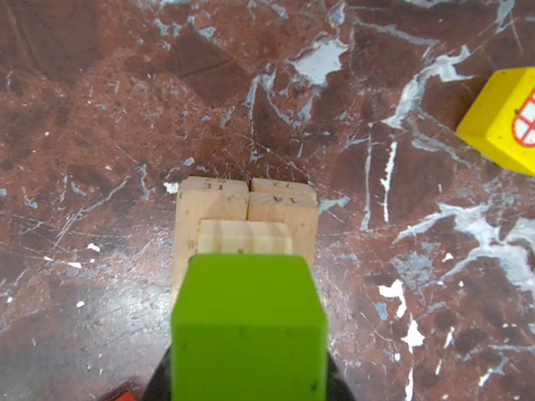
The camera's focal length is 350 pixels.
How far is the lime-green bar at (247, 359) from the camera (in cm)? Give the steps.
Real size ≈ 3.0 cm
Opposite edges: (171, 359), (326, 359)
Apparent size = 326 − 171 = 155 px
Depth = focal length × real size / apparent size = 350 × 3.0 / 155 = 6.8 cm
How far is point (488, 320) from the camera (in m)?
0.161
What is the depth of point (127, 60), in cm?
14.1
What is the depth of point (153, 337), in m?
0.159
